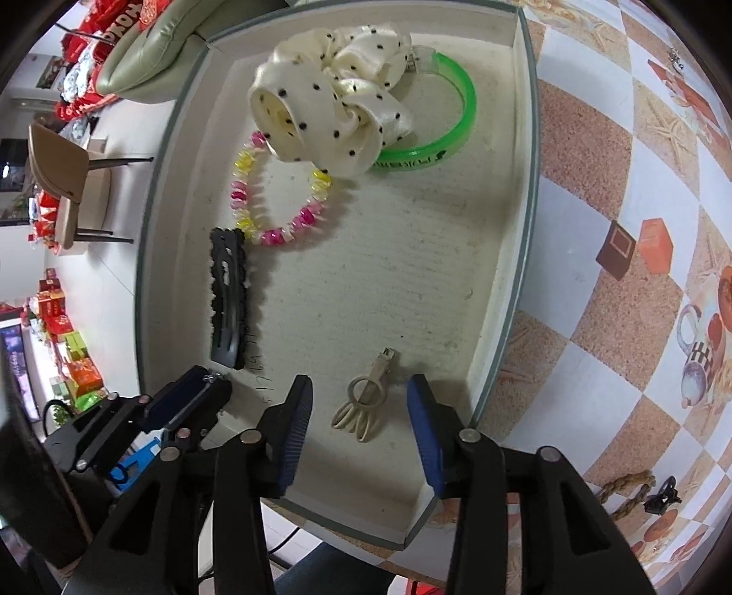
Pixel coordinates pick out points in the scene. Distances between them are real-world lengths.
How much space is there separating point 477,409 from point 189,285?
0.618ft

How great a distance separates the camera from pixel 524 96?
2.98 inches

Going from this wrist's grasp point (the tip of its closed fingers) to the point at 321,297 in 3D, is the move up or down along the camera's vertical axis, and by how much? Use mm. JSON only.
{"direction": "up", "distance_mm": 44}

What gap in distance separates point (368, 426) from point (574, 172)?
0.169 metres

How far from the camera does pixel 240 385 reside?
164 mm

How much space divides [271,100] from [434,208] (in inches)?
3.24

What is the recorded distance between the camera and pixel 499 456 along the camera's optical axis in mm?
66

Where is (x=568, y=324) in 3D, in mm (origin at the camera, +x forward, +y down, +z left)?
(106, 6, -99)

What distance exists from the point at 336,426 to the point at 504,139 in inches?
6.77

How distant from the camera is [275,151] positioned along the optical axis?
88mm

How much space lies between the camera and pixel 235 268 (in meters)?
0.141

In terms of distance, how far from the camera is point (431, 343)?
0.126 metres

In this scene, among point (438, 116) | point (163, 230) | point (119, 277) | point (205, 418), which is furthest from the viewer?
point (119, 277)

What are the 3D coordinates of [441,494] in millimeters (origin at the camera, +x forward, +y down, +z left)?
(66, 52, -23)

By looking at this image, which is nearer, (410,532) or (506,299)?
(506,299)

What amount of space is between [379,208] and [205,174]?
13.0 centimetres

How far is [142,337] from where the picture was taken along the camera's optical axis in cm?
15.9

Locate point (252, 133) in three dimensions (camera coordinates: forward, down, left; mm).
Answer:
(142, -113, 67)

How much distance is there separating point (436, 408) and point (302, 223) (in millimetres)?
101

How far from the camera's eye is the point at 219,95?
15.0cm

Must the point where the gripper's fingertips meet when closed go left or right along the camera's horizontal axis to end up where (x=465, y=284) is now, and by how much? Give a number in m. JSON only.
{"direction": "right", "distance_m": 0.046}

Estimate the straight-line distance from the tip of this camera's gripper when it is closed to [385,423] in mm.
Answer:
26

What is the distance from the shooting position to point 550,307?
10.9 cm

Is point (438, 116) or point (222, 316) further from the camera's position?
point (222, 316)

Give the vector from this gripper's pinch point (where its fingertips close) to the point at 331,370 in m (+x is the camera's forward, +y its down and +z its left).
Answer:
(0.013, -0.006, 0.015)

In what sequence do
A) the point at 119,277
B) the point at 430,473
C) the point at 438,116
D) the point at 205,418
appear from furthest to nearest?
the point at 119,277 > the point at 205,418 > the point at 438,116 > the point at 430,473

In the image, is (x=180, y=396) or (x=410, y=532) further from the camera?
(x=180, y=396)
